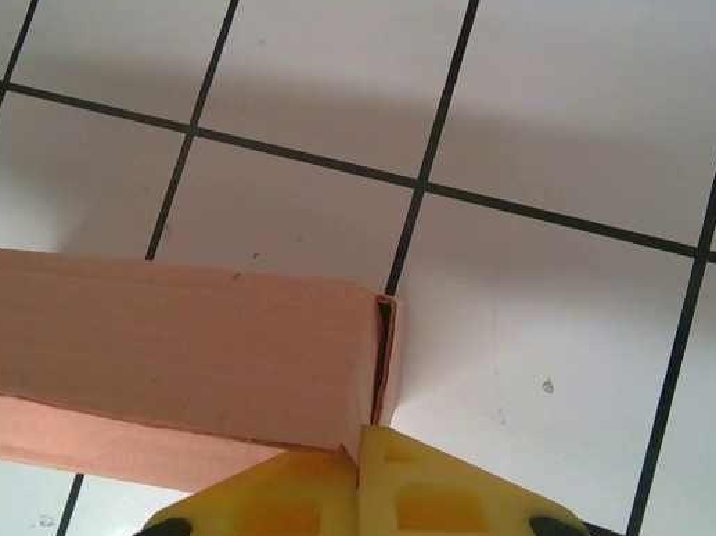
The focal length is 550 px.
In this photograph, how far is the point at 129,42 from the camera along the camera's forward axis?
0.24 meters

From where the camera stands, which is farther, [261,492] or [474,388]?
[474,388]

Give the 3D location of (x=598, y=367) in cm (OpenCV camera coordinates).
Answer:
(8.3, 3.4, 19.0)

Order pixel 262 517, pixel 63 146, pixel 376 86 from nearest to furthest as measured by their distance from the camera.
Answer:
1. pixel 262 517
2. pixel 376 86
3. pixel 63 146

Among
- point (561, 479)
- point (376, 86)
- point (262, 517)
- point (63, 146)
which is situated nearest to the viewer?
point (262, 517)

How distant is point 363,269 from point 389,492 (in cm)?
14.2

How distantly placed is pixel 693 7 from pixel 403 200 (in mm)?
126

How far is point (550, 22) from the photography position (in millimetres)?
208

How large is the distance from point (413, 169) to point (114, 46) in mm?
147

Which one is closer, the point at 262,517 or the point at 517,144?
the point at 262,517

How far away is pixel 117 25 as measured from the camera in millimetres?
241

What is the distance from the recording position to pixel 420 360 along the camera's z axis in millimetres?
201

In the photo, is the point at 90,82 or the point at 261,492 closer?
the point at 261,492

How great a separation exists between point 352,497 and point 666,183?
177mm

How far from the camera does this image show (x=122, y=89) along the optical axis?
0.774 feet

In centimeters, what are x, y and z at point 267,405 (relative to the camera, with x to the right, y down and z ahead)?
(-1.3, 2.0, 8.0)

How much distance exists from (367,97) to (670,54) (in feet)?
0.37

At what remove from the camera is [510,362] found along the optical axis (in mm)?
196

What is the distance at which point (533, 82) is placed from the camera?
20.6 cm

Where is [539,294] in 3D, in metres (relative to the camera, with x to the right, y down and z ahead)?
(0.065, 0.009, 0.197)

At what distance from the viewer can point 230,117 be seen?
0.23 metres

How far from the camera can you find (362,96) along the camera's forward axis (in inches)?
8.53
